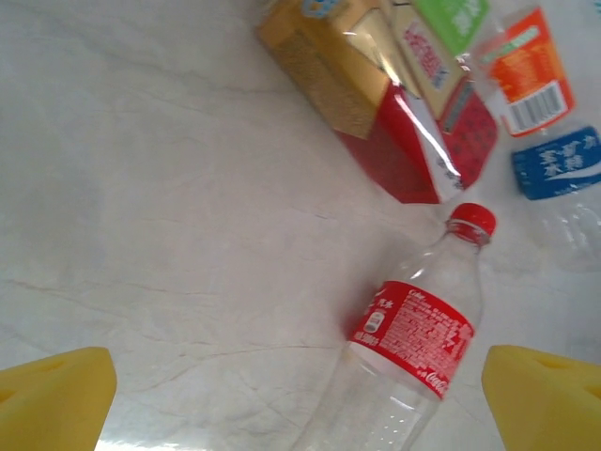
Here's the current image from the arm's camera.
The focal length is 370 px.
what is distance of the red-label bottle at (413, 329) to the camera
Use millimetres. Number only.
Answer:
198
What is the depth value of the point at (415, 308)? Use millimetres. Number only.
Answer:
201
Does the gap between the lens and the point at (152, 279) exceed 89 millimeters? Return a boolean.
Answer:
true
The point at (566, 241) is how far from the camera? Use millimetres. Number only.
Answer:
319
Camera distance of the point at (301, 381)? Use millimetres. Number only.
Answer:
226
